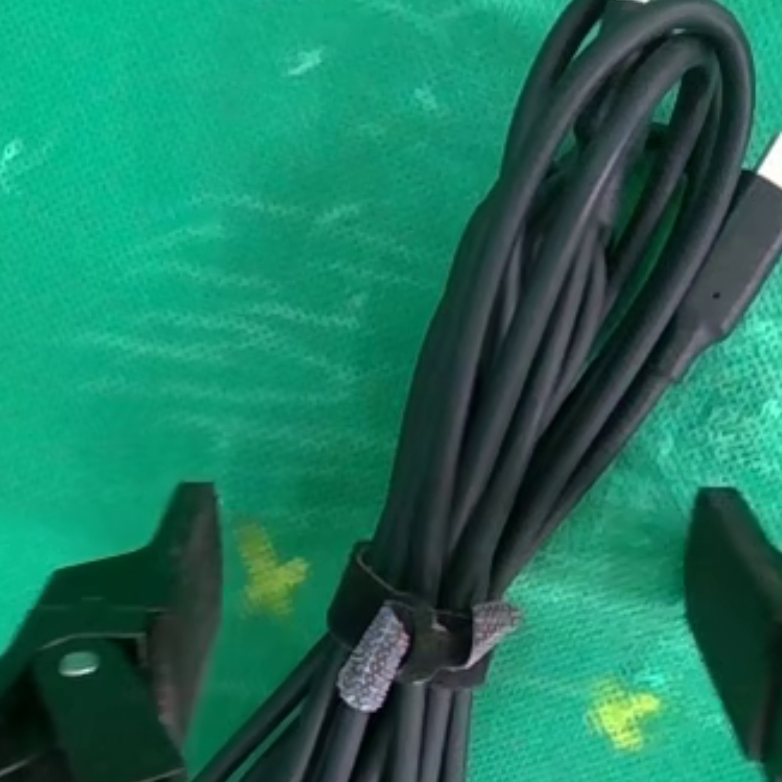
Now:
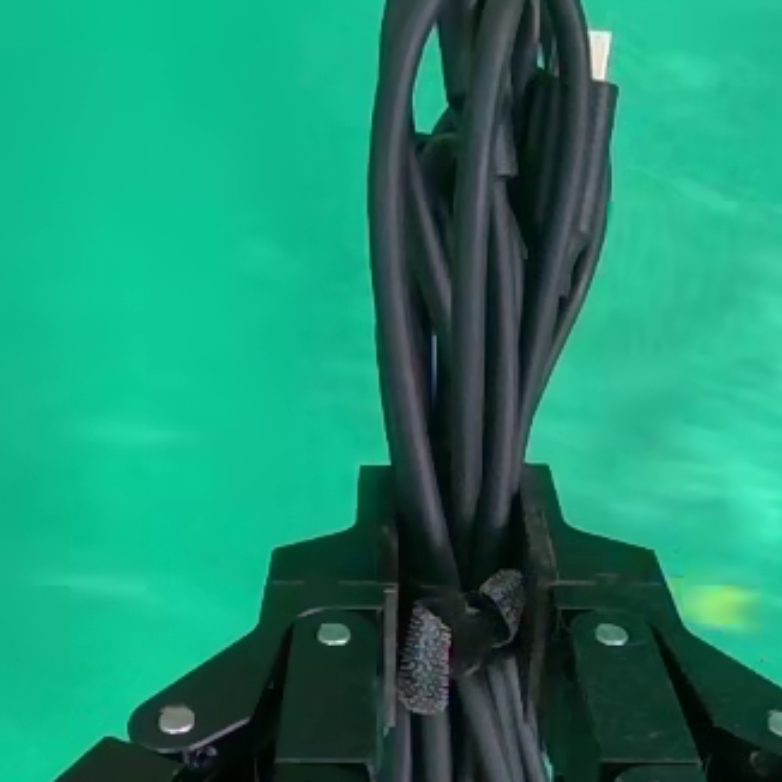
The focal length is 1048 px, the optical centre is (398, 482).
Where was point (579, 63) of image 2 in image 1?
moved
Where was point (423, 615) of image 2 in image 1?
moved
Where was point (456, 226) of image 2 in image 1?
moved
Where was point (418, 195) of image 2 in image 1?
moved
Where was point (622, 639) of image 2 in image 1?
on the gripper
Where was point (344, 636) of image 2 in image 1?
on the gripper
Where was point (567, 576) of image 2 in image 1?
on the gripper
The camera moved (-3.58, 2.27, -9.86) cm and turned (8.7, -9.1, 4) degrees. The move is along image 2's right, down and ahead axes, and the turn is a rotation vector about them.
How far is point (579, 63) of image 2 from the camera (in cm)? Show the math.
Same point in image 1: it moved, so can't triangulate
Depth by eye ≈ 13.9 cm
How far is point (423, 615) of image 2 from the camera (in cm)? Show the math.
Same point in image 1: it moved, so can't triangulate
Depth by eye ≈ 14.8 cm
